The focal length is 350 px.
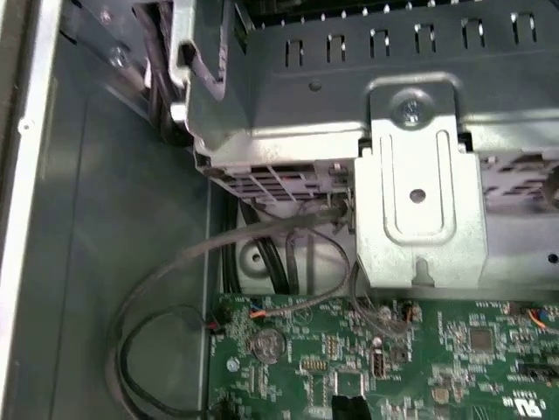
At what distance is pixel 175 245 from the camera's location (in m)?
0.189

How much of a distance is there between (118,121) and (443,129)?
129 millimetres

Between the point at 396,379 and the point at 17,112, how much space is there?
218mm

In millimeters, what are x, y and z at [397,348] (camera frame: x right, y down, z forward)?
(70, 80, 205)

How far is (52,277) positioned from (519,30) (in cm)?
19.1

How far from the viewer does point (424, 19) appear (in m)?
0.141

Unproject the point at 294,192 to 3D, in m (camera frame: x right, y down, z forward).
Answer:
(0.009, -0.012, 0.200)

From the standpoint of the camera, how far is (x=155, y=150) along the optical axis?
0.168m

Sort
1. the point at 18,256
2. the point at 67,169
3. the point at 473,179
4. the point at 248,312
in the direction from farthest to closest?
1. the point at 248,312
2. the point at 473,179
3. the point at 67,169
4. the point at 18,256

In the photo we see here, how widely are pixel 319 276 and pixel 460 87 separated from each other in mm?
139

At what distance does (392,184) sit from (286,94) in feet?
0.188

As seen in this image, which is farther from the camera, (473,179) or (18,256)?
(473,179)

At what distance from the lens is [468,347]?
0.651ft

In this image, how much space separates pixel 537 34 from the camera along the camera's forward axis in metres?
0.134

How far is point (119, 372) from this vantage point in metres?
0.129

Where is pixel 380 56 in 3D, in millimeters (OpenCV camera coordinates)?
(41, -65, 141)

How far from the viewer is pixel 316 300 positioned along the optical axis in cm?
21.3

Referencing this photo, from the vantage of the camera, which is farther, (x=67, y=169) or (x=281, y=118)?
(x=281, y=118)

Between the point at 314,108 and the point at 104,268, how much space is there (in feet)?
0.341

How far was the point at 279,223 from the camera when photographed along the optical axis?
0.462 ft

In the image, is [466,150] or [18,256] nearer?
[18,256]

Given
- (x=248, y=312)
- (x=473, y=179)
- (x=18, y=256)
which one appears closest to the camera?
(x=18, y=256)

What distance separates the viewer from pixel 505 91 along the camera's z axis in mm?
133
